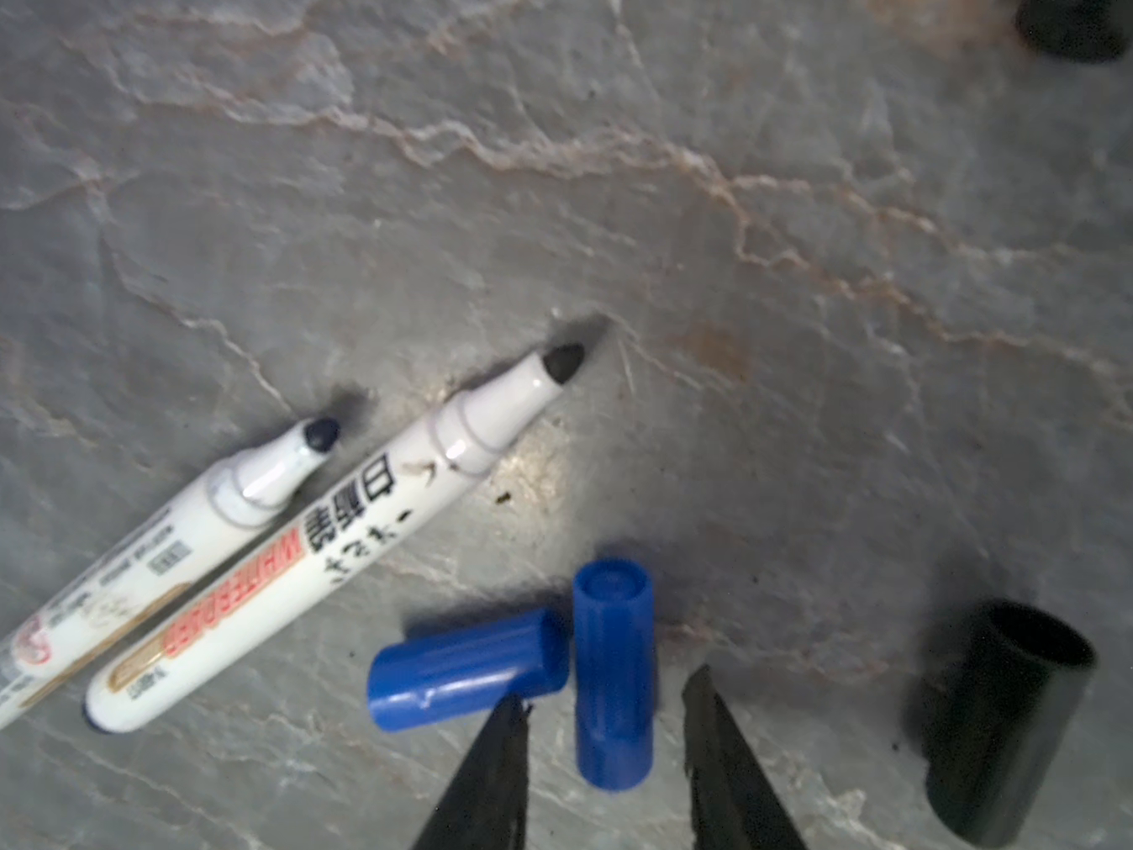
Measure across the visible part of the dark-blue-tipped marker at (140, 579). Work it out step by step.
Real size ≈ 1.3 cm
Edge pixels: (114, 547), (162, 606)
Size in pixels = √((162 − 114)² + (606 − 547)²) = 76 px
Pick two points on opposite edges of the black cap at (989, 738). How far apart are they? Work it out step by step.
Real size ≈ 3.6 cm
Edge pixels: (948, 829), (1047, 613)
Size in pixels = √((1047 − 948)² + (829 − 613)²) = 238 px
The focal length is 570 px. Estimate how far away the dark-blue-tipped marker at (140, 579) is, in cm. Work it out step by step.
Distance = focal length × real size / size in pixels = 570 × 1.3 / 76 = 9.8 cm
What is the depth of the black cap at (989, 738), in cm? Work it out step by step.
Distance = focal length × real size / size in pixels = 570 × 3.6 / 238 = 8.6 cm
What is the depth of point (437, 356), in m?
0.093
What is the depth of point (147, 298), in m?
0.099
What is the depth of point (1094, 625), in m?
0.087
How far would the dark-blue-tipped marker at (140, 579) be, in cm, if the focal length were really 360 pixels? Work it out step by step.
Distance = focal length × real size / size in pixels = 360 × 1.3 / 76 = 6.2 cm
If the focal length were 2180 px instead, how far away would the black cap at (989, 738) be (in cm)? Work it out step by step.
Distance = focal length × real size / size in pixels = 2180 × 3.6 / 238 = 33.0 cm
